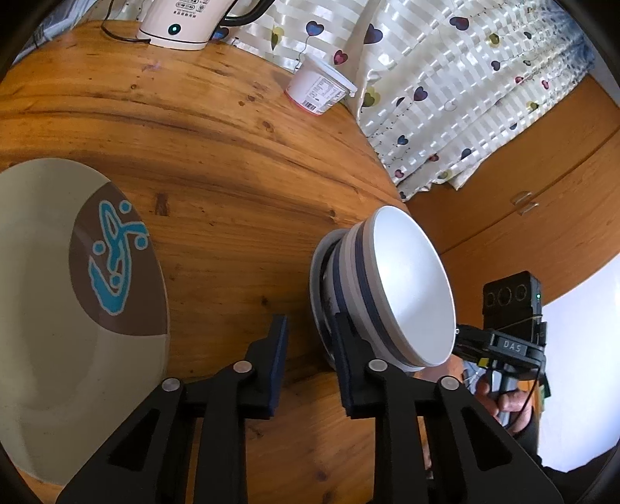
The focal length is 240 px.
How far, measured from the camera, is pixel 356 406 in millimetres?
65

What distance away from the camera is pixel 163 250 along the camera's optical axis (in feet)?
0.410

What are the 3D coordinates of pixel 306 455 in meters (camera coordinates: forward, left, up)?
(0.118, 0.001, -0.129)

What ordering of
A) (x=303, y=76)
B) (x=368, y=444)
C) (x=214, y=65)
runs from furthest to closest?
(x=303, y=76) > (x=214, y=65) > (x=368, y=444)

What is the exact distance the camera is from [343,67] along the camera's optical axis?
1.691 feet

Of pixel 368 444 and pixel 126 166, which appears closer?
pixel 126 166

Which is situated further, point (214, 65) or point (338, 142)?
point (338, 142)

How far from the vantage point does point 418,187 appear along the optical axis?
950 mm

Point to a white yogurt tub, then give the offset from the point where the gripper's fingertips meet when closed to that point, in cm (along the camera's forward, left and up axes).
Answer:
[320, 91], offset (20.4, -2.1, 32.2)

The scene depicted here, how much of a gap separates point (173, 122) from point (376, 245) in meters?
0.206

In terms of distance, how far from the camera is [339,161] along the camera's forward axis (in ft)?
1.127

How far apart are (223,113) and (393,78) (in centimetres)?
59.9

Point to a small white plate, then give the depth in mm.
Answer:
(316, 287), 138 mm

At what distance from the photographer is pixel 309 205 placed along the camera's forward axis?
0.778ft

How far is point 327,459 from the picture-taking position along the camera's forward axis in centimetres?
12.4

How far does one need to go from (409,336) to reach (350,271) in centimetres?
4.6

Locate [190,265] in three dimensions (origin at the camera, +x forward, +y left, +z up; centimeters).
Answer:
(13.3, 7.2, -0.3)

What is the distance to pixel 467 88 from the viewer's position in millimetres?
562

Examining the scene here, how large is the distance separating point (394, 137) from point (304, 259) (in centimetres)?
88.7

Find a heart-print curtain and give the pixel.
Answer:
[465,78]
